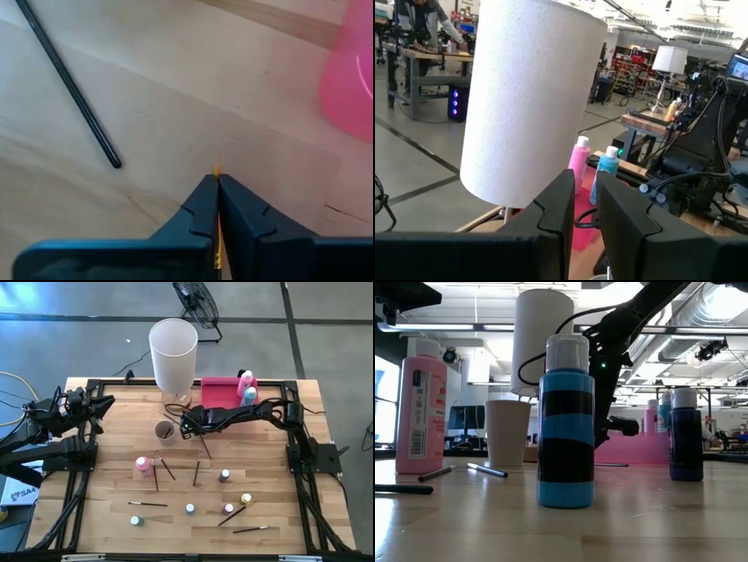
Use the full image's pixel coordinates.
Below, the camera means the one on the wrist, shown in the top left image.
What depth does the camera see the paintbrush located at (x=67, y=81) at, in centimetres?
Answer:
12.0 cm
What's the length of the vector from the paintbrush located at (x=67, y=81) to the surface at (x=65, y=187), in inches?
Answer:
1.9 in
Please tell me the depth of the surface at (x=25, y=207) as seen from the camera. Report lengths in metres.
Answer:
0.120 m
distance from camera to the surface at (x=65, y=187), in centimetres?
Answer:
11.9 cm
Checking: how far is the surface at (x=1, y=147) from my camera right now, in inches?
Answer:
4.9 in
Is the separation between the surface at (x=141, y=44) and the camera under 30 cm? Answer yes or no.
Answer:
Yes
